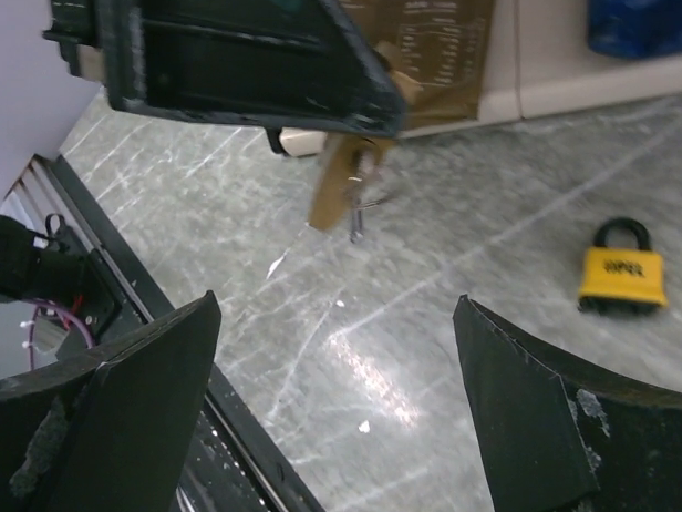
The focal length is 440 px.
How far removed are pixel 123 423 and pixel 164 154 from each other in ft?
1.806

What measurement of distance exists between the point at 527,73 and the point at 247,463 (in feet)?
1.358

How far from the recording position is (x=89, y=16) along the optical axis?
0.115 meters

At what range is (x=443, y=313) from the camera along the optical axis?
1.147 feet

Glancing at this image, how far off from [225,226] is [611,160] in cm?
37.6

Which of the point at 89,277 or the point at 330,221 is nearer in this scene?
the point at 330,221

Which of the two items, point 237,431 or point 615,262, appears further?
point 237,431

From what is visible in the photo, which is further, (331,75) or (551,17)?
(551,17)

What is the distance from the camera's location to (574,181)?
330mm

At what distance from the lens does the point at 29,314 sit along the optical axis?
62.0cm

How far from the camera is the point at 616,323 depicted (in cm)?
29.2

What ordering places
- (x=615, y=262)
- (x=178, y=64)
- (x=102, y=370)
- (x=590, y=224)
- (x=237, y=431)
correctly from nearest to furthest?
(x=102, y=370) < (x=178, y=64) < (x=615, y=262) < (x=590, y=224) < (x=237, y=431)

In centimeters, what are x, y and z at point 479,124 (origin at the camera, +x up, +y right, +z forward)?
(11.2, 11.8, 36.6)

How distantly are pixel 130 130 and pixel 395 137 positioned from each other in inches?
23.68

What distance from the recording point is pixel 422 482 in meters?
0.323

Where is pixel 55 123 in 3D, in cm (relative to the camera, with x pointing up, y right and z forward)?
(21.9, -47.3, 72.5)

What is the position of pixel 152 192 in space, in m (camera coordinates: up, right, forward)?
(0.083, -0.245, 0.569)

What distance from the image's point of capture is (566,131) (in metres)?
0.342

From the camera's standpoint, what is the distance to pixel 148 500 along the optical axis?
10.1cm

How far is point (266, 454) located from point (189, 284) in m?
0.205

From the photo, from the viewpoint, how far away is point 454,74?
14.10 inches

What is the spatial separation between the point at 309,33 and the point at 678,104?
31.8 centimetres

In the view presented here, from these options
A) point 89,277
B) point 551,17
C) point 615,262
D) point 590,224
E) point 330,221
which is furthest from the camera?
point 89,277
